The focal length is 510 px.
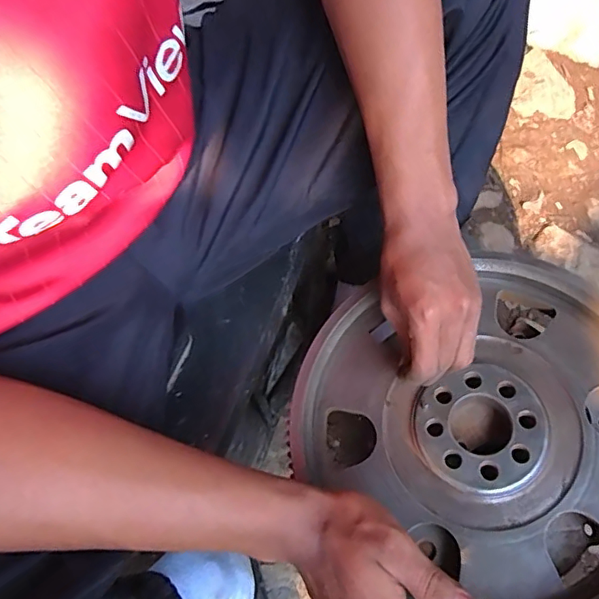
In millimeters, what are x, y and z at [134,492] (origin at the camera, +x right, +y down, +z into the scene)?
(-90, 108, 288)

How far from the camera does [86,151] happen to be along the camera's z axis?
0.853 ft

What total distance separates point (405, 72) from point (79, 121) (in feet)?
0.685

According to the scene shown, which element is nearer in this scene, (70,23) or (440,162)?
(70,23)

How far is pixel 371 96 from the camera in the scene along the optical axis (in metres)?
0.360

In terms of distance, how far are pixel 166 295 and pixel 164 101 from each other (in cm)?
15.8

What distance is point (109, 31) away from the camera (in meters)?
0.236

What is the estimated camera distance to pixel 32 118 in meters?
0.243

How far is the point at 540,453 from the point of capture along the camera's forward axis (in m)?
0.392

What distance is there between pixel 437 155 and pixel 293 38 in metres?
0.150

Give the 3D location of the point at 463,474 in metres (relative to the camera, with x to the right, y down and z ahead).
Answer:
(0.133, 0.142, 0.393)

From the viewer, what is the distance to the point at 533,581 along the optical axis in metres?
0.347

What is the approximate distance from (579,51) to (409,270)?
91.5cm

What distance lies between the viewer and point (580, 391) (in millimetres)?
405

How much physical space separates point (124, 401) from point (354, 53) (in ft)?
0.957

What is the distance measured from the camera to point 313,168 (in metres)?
0.439

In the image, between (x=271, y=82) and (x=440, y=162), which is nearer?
(x=440, y=162)

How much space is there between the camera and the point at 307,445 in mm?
413

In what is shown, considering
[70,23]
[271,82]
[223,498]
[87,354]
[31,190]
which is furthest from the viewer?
[271,82]

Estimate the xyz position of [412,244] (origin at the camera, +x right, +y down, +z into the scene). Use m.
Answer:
(0.087, -0.041, 0.379)

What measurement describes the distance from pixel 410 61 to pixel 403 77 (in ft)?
0.035

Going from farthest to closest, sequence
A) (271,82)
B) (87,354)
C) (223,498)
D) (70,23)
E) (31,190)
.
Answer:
1. (271,82)
2. (87,354)
3. (223,498)
4. (31,190)
5. (70,23)
